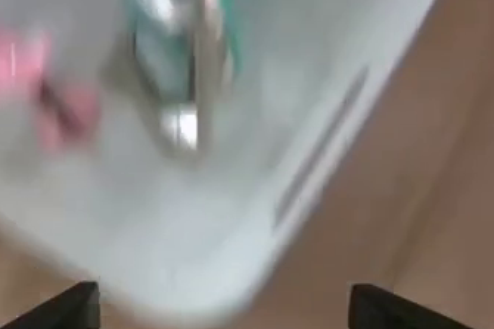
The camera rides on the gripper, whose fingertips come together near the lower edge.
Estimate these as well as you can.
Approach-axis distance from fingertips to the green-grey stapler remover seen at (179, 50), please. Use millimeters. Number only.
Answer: 116
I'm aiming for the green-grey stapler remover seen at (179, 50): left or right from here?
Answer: left
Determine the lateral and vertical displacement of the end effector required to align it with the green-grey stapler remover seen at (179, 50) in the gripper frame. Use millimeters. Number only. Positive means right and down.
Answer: [-13, -58]
